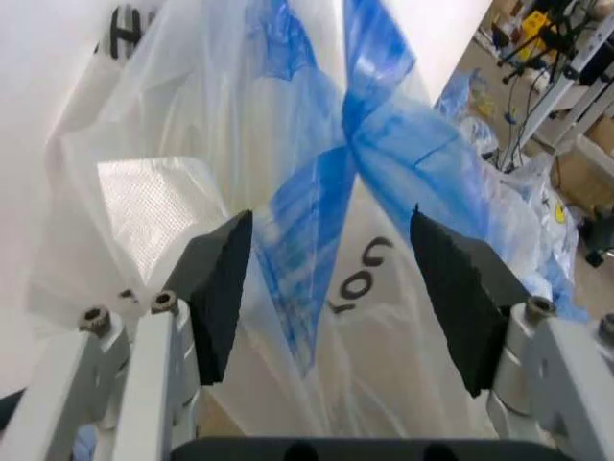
Prompt: is the spot at pixel column 442, row 260 more distant from the lens than the spot at pixel column 561, row 37
Response: Nope.

Prompt: The spot at pixel column 152, row 60 or the spot at pixel column 447, row 263, farther from camera?
Response: The spot at pixel column 152, row 60.

Prompt: quick check: the spot at pixel column 30, row 19 or the spot at pixel column 201, row 282 closer to cam?
Response: The spot at pixel column 201, row 282.

Prompt: Estimate how far the spot at pixel column 558, row 230 lies from the spot at pixel column 442, row 260 in the physical scene. In cm, please. Roughly is fine.
Response: 114cm.

Prompt: Using depth, how far is the spot at pixel column 561, row 37 from the spot at pixel column 447, row 263 (cm)? Roughly is fine.
Response: 289cm.

Prompt: Range to the spot at pixel column 558, row 230 (cm)? Roughly is fine.
Response: 97cm.

